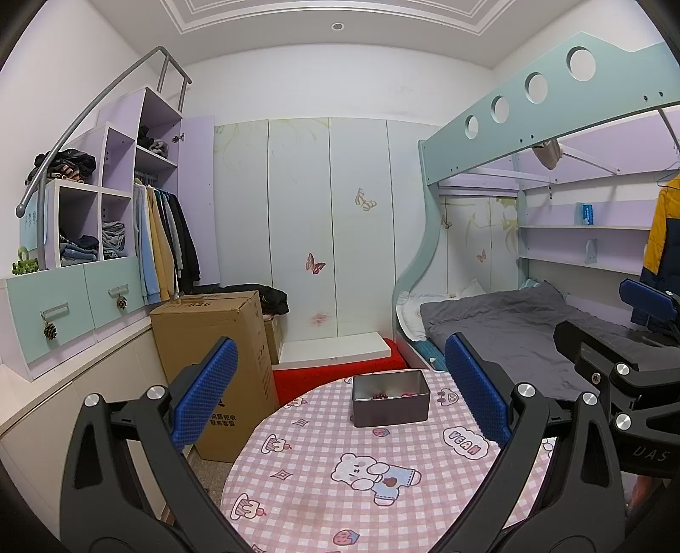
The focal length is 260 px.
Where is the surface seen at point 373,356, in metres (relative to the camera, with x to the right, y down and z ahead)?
(0.177, 0.525, 1.396)

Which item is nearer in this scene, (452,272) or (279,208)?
(279,208)

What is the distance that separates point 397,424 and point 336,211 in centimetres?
135.0

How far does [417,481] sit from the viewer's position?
0.270 metres

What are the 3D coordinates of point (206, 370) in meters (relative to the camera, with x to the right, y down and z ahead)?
(-0.050, 0.040, 0.081)

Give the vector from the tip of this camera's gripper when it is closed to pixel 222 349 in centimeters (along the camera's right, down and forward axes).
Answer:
(-4.9, 0.1, -3.5)

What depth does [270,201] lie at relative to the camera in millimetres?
1555

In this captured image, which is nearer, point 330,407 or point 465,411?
point 465,411

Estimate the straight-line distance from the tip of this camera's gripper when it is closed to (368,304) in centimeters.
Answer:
158.9

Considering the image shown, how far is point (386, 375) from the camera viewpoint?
19.75 inches

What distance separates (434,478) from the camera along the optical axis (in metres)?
0.269

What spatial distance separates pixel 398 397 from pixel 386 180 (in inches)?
57.14

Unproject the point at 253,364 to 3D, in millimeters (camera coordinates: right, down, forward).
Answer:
(-341, 397, 924)

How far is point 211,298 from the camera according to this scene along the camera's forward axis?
41.62 inches

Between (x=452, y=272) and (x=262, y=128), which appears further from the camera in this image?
(x=452, y=272)

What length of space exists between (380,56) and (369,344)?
6.850 ft

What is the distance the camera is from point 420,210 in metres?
1.673

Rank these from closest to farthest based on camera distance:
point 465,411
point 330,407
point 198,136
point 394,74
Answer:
point 465,411 < point 330,407 < point 198,136 < point 394,74

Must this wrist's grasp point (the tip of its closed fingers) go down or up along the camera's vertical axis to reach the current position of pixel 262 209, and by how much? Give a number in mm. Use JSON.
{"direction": "up", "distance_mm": 358}

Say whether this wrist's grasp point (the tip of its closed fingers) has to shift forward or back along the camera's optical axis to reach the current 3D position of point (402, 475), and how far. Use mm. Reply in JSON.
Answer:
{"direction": "forward", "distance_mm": 157}

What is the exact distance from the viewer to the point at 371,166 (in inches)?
63.46

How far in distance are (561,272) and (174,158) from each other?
2.743 meters

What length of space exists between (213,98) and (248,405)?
1913 mm

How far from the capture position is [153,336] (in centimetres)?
87.1

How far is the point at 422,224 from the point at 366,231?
15.23 inches

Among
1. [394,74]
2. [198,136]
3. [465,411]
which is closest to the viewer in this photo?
[465,411]

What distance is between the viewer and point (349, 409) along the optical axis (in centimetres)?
47.8
